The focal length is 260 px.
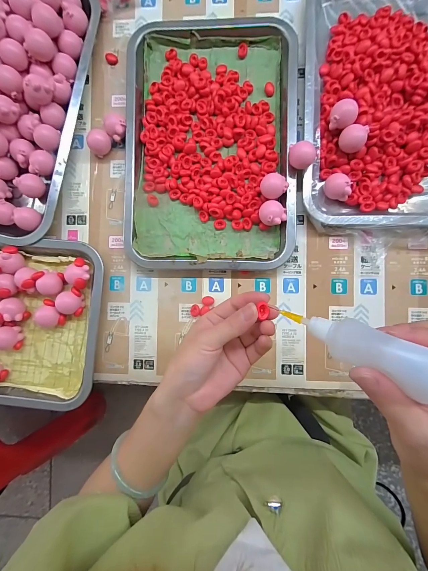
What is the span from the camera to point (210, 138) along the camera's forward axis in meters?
0.339

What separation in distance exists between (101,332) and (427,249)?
16.80 inches

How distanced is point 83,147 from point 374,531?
519 millimetres

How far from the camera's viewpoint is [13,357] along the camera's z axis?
0.356 metres

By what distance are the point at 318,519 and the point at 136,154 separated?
0.420 metres

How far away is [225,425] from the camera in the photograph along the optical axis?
1.212 ft

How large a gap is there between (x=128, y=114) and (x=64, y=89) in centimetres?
8.9

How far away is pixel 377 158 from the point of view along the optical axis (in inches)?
12.51

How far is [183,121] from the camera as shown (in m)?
0.338

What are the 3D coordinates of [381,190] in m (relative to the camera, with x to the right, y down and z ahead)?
(0.201, -0.114, 0.316)

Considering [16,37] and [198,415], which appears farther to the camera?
[16,37]

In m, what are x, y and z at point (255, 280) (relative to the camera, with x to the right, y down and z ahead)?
(0.053, -0.006, 0.340)

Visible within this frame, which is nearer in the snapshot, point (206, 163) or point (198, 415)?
point (198, 415)

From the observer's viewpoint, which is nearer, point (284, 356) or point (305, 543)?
point (305, 543)

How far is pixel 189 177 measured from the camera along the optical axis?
0.337 meters

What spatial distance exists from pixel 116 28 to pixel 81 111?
12.2cm

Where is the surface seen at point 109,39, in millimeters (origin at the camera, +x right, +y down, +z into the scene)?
(-141, -332, 356)

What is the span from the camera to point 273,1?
0.347 meters

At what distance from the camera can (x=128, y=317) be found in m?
0.348

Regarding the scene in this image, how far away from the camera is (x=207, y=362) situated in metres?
0.223
